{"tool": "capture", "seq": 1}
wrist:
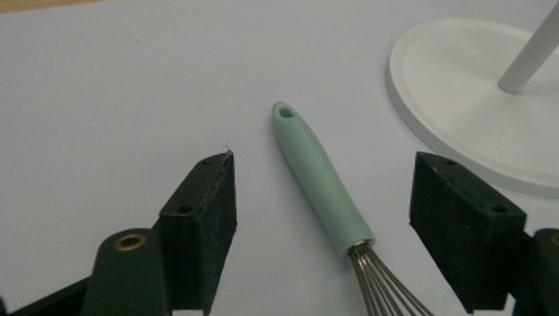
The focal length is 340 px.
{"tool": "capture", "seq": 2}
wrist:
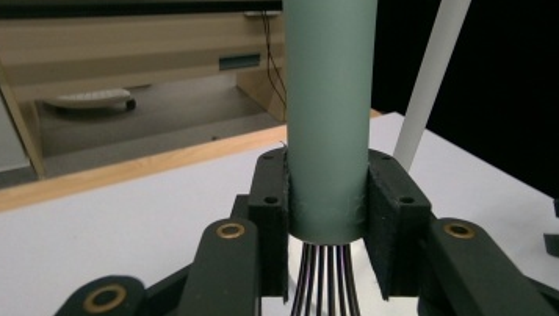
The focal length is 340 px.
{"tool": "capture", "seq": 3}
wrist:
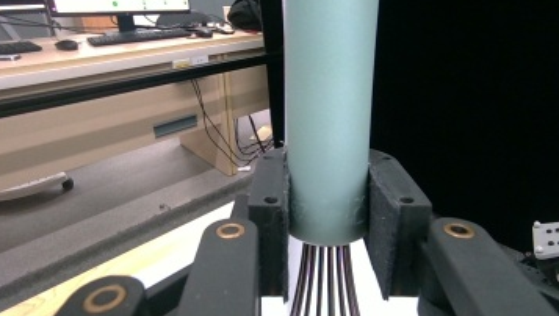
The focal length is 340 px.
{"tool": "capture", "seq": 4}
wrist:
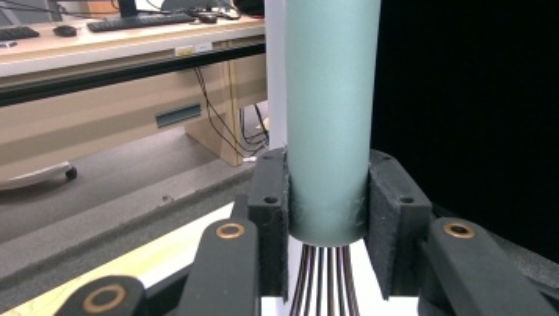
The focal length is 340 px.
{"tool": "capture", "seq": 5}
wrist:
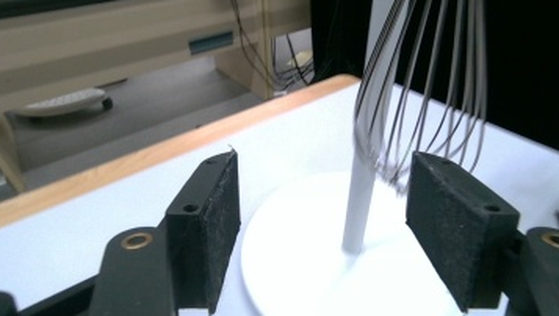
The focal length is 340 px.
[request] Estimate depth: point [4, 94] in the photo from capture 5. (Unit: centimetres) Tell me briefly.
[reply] Depth: 117.4 centimetres.
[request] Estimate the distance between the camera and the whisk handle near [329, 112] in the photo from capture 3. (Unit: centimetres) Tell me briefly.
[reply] 8.2 centimetres.
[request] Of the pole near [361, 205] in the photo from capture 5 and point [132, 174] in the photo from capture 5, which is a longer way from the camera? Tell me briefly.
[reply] Point [132, 174] in the photo from capture 5 lies farther out.
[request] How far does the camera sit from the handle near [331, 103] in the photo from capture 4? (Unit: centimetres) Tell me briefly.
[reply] Close to 8.3 centimetres.
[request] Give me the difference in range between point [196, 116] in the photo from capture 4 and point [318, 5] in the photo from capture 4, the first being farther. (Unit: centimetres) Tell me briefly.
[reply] Depth difference is 152.1 centimetres.
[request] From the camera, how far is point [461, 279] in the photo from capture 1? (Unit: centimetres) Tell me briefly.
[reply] Approximately 7.9 centimetres.
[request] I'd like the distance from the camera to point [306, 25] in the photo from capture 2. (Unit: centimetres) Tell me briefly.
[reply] 7.9 centimetres or so.
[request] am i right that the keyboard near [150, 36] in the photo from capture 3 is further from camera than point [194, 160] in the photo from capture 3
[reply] no
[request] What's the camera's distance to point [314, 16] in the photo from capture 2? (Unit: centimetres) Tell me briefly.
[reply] Roughly 7.8 centimetres.
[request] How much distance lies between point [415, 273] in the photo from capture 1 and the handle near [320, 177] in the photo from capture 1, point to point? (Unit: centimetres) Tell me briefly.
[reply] It's about 7.6 centimetres.
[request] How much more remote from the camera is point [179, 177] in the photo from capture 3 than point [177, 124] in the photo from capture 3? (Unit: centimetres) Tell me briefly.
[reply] Roughly 28.7 centimetres.
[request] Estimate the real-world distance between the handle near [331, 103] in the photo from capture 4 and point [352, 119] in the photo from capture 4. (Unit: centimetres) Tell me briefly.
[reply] 0.7 centimetres
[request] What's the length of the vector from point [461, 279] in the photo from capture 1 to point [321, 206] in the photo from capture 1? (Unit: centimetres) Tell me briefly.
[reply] 11.3 centimetres or so.
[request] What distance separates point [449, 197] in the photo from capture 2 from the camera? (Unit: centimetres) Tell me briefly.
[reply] The depth is 48.2 centimetres.
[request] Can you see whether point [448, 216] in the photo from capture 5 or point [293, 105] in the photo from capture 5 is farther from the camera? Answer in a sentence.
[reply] The more distant is point [293, 105] in the photo from capture 5.
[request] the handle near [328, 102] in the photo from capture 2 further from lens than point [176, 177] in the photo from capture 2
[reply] no
